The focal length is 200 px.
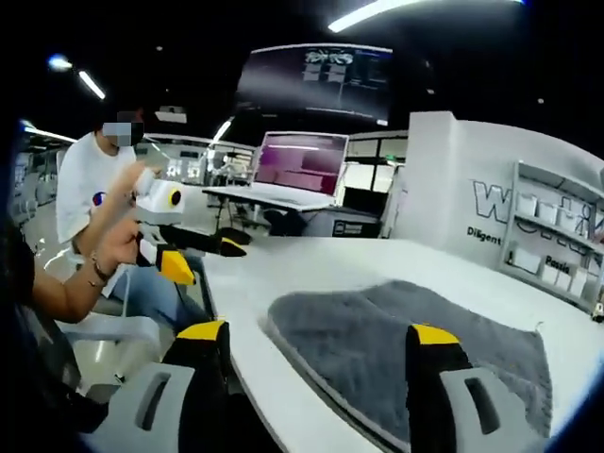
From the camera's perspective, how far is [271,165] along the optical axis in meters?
0.73

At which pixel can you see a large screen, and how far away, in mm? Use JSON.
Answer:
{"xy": [316, 80], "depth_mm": 557}

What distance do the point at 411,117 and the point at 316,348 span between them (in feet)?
11.09

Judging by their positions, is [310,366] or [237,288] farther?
[237,288]

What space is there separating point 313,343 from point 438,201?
2.75 metres

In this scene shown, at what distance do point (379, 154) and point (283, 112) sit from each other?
12.272ft

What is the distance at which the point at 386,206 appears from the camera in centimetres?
265.1

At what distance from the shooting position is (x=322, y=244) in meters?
0.64

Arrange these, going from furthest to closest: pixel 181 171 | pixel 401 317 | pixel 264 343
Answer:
pixel 181 171 > pixel 401 317 > pixel 264 343

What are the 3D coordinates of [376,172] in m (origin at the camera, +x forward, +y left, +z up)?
(3.901, -1.324, 1.339)

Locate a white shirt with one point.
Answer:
(85, 189)

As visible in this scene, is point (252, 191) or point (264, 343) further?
point (252, 191)

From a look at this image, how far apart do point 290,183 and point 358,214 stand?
205.9 centimetres

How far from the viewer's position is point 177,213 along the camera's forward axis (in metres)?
0.26

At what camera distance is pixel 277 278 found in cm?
34.4

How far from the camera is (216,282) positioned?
0.28 metres

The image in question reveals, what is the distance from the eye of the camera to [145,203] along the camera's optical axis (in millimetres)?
205

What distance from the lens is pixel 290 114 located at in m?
0.62

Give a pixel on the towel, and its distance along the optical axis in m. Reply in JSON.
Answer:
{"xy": [368, 344], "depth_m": 0.194}

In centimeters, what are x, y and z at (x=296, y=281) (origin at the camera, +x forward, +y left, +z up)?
(34.8, 2.9, -8.2)
